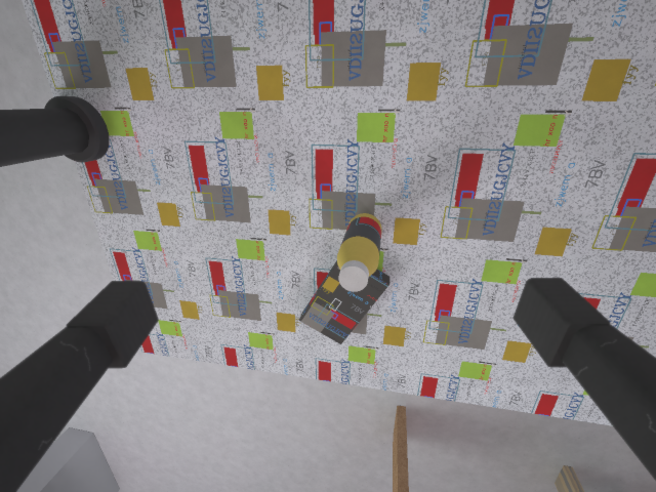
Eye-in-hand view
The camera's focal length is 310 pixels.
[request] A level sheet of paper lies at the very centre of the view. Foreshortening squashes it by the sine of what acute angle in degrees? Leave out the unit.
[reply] 63
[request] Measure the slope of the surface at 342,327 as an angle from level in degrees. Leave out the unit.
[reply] 0
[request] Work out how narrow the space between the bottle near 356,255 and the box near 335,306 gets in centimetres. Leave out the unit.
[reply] 1.9
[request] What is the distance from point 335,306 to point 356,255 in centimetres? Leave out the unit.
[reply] 17.1
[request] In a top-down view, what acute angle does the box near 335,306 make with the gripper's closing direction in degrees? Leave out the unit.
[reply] 60
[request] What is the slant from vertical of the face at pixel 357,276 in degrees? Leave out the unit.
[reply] 90
